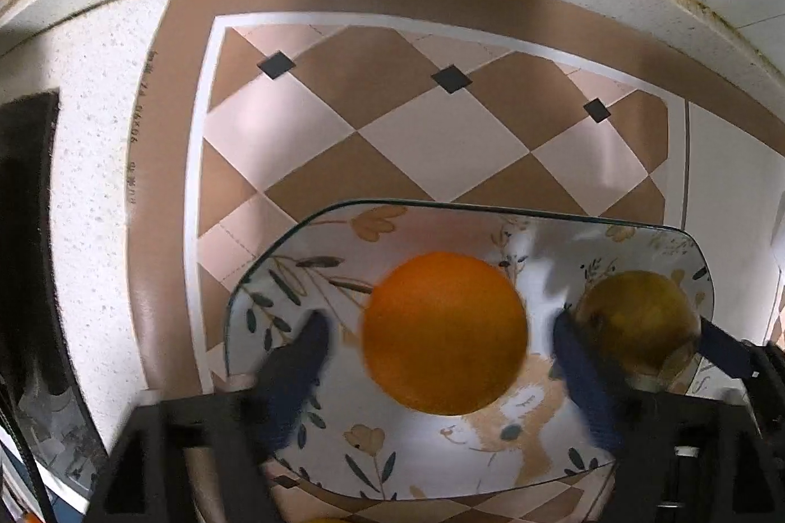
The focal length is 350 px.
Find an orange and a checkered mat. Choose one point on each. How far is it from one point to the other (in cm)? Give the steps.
Orange: at (445, 333), depth ≈ 10.4 cm
Checkered mat: at (381, 137), depth ≈ 15.0 cm
Difference in the image plane ≈ 7.8 cm
Depth difference = 15.0 - 10.4 = 4.6 cm
Distance = √(difference in the image plane² + depth difference²) = √(7.8² + 4.6²) = 9.1 cm
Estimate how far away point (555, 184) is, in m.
0.168
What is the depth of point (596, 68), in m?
0.167
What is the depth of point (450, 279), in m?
0.109
